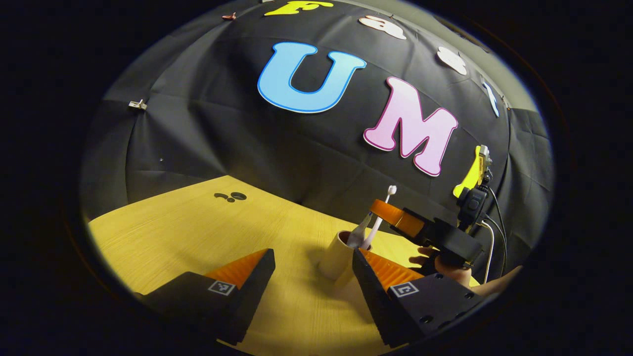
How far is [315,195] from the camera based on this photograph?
1.853 ft

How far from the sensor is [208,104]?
0.43 m

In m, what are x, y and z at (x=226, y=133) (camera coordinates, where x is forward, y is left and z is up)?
(0.488, 0.326, 0.196)

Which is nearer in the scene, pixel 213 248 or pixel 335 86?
pixel 213 248

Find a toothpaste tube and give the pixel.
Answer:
[358,233]

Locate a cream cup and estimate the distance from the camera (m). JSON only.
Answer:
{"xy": [334, 257], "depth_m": 0.246}

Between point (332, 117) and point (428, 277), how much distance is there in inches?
19.83

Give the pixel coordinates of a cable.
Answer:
(490, 247)

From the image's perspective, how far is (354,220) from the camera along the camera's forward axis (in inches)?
23.14

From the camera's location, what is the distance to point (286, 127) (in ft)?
1.59

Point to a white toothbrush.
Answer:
(380, 217)

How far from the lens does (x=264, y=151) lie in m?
0.52

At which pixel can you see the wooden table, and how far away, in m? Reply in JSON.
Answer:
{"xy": [198, 232], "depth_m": 0.231}

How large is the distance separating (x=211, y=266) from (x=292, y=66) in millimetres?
641

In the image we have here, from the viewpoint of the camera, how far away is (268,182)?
0.56 metres

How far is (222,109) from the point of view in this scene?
0.45m

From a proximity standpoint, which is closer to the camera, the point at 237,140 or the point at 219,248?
the point at 219,248

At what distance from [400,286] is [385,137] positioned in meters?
0.51

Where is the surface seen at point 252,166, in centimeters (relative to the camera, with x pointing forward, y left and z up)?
(54.3, 23.0, 5.9)

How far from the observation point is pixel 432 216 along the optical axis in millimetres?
563

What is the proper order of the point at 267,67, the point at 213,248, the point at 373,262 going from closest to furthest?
the point at 373,262 < the point at 213,248 < the point at 267,67

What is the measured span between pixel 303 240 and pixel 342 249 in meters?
0.15
